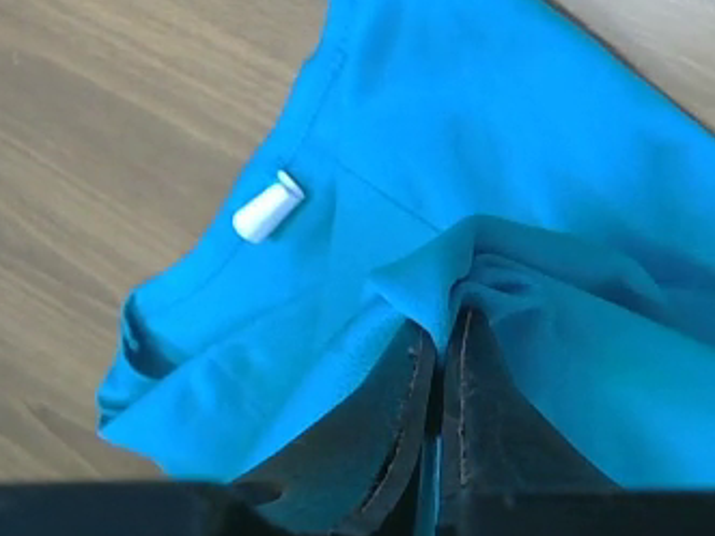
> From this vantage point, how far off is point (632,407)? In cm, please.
That's 20.0 cm.
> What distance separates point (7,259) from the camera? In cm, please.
Approximately 37.8 cm.
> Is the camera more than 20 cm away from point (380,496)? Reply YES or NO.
NO
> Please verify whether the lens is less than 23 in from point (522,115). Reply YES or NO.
YES
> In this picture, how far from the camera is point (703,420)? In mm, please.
199 mm or so.
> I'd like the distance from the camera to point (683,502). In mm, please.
That's 32 mm.
